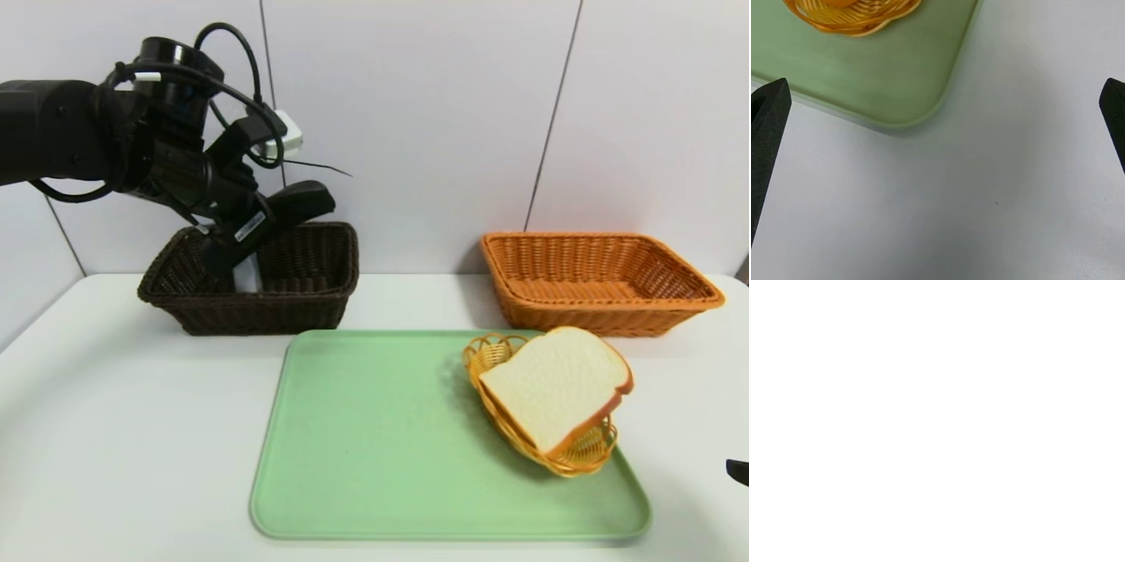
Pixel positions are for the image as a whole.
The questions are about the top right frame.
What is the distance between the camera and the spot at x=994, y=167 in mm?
Looks like 249 mm.

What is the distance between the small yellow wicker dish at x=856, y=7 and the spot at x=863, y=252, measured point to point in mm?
That's roughly 155 mm.

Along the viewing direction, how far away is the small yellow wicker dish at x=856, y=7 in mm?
252 mm from the camera.

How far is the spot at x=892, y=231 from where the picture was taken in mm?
That's 253 mm.

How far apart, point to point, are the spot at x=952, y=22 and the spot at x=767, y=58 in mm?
137 mm

